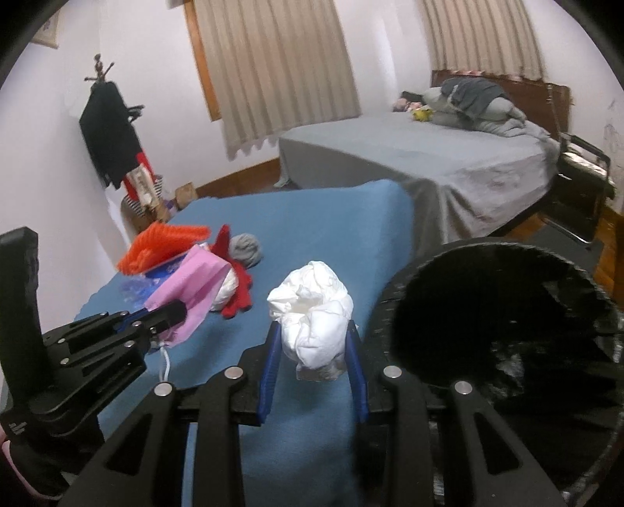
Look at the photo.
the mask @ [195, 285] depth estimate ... 16.1 centimetres
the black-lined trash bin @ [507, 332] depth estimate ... 26.0 centimetres
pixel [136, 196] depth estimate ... 132.6 centimetres
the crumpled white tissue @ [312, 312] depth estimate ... 12.3 centimetres
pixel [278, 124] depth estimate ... 220.6 centimetres
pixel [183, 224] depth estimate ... 55.6 centimetres
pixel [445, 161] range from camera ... 67.9 centimetres
